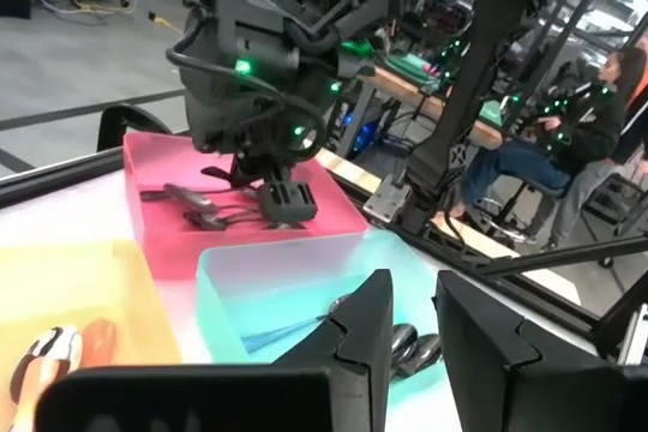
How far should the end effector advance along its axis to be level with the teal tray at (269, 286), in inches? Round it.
11 inches
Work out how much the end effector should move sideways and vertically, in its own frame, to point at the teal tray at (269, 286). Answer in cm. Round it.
Left 13 centimetres, down 15 centimetres
